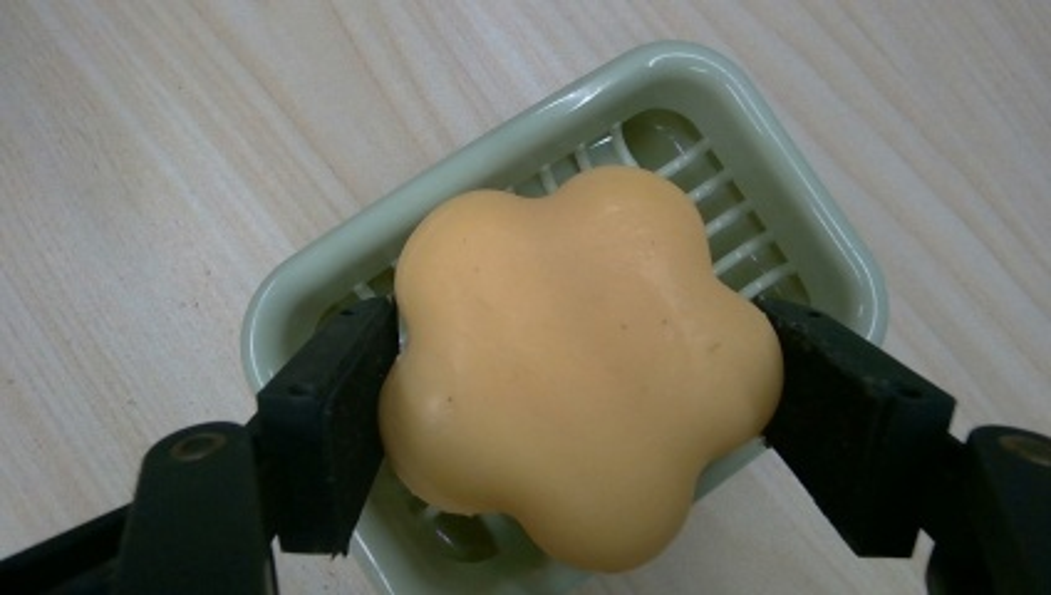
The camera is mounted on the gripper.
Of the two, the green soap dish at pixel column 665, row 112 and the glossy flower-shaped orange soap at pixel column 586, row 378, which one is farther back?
The more distant is the green soap dish.
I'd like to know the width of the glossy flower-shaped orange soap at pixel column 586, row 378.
Probably around 57 millimeters.
